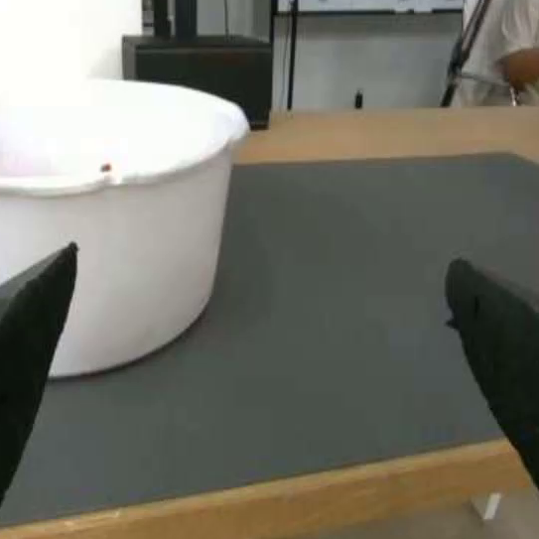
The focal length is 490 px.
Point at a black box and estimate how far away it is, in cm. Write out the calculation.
Location: (231, 67)
Endpoints: (129, 79), (271, 82)
Size in the image = sqrt((271 - 129)**2 + (82 - 79)**2) = 142 px
Actual size ~ 20.8 cm
Distance = focal length * actual size / size in the image = 490 * 20.8 / 142 = 71.8 cm
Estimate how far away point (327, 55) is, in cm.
320.3
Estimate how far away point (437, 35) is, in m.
3.296
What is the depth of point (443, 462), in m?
0.241
